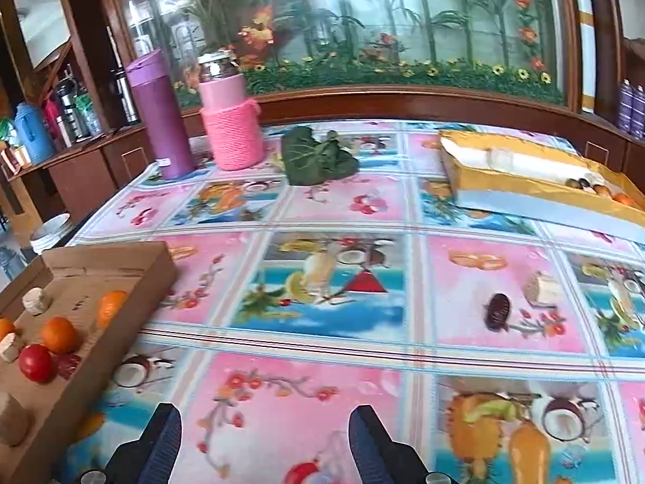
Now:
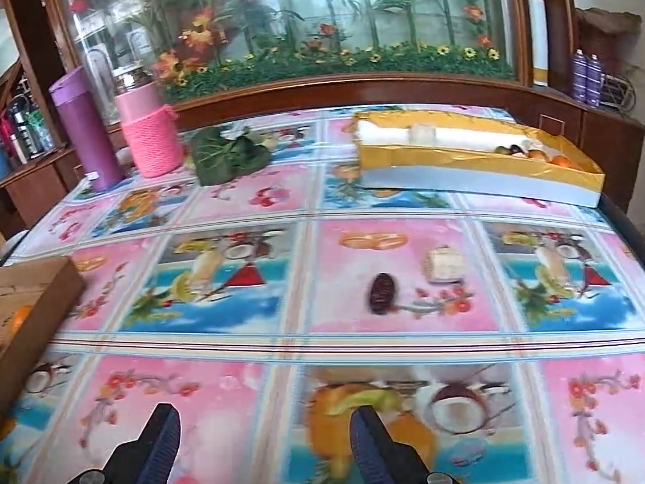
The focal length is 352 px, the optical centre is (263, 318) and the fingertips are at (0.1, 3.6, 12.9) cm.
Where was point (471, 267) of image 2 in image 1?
[563, 294]
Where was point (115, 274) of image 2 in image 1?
[211, 266]
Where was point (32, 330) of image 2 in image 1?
[125, 318]
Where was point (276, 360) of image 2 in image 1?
[411, 368]
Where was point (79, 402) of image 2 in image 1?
[193, 401]
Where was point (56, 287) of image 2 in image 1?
[152, 274]
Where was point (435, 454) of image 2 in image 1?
[549, 457]
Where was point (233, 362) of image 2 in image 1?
[368, 367]
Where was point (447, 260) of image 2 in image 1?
[548, 287]
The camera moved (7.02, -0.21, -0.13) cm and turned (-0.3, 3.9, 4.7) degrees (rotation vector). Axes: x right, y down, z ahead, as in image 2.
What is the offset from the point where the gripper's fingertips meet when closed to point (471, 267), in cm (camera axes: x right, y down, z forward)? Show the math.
Match in image 1: (563, 294)
Lens distortion: too large to triangulate
Estimated depth: about 22.3 cm
Right of the camera: about 15.3 cm
Down from the camera: about -3.8 cm
From the fingertips = (right, down, depth) - fingertips = (15.3, -3.8, 22.3) - (0.1, 3.6, 12.9) = (15.2, -7.4, 9.4) cm
Between the fingers? no
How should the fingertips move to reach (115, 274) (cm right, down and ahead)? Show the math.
Match in image 1: (211, 266)
Lens distortion: too large to triangulate
Estimated depth: about 31.5 cm
Right of the camera: about -14.3 cm
Down from the camera: about -4.3 cm
From the fingertips = (right, down, depth) - fingertips = (-14.3, -4.3, 31.5) - (0.1, 3.6, 12.9) = (-14.4, -7.9, 18.6) cm
Between the fingers? no
